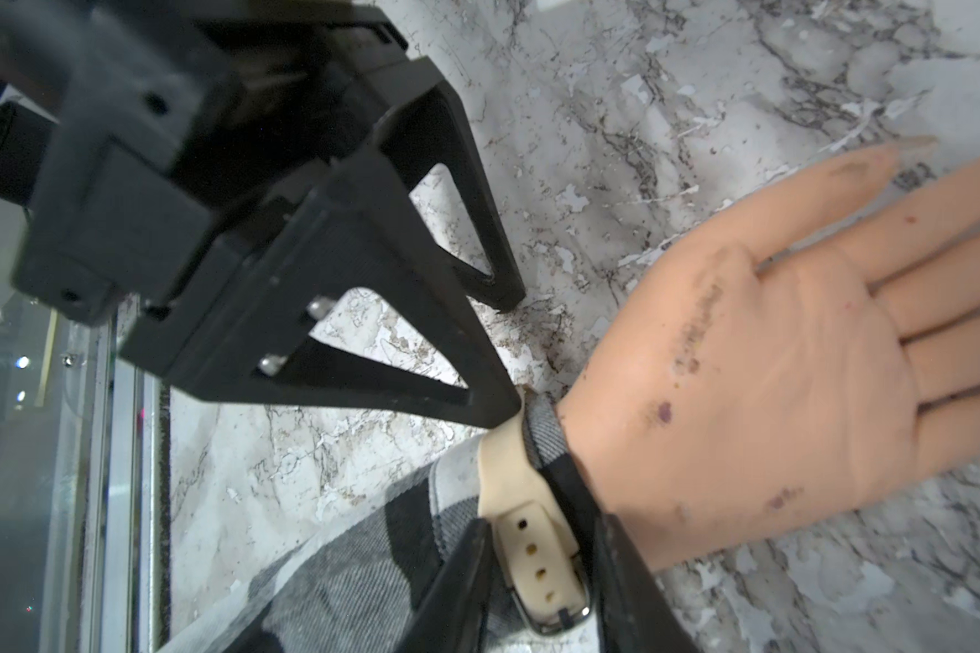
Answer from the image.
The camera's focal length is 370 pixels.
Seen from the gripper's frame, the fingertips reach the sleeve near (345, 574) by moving 5.2 cm left, 1.4 cm down and 0.0 cm forward.
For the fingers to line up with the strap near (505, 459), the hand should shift 0.8 cm left.
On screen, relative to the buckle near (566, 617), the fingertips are higher.
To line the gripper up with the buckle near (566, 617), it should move 0.8 cm right and 1.2 cm down.
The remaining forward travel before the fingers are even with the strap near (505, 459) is 1.1 cm.
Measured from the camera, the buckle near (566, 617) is 9.1 cm away.
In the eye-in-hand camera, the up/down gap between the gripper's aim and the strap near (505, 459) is 1.5 cm up.
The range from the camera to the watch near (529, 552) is 9.3 cm.
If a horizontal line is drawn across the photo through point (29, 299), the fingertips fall below it.
